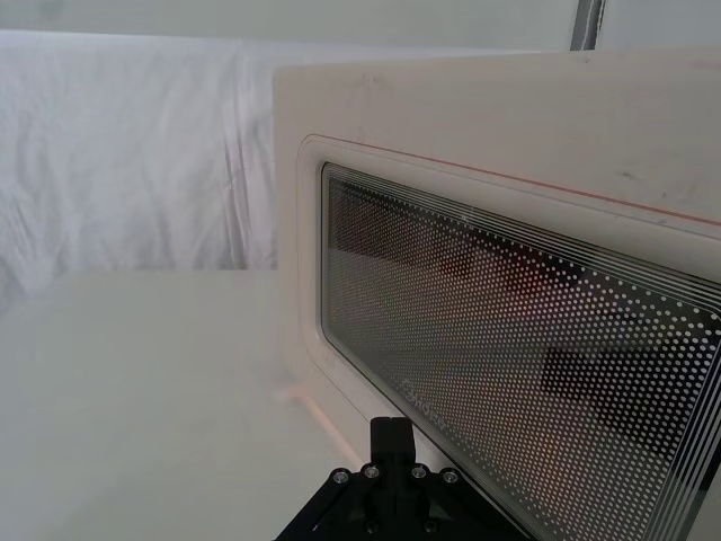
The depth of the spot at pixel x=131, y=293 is 22.0 inches.
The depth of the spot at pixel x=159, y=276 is 24.2 inches.
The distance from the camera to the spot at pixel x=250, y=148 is 25.7 inches.
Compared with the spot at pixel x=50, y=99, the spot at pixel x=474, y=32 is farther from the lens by 8.3 inches.
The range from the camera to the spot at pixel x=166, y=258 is 27.3 inches.
